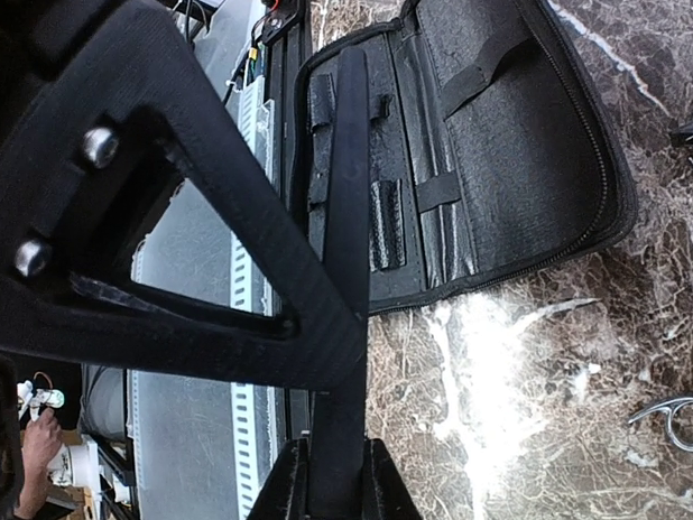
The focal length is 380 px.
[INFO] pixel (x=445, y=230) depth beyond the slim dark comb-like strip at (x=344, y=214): 10.5 cm
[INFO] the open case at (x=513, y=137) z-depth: 16.5 cm
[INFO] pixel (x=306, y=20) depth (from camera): 36.6 cm
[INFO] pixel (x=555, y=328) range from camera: 16.1 cm
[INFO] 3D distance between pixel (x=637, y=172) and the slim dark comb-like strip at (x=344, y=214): 14.5 cm
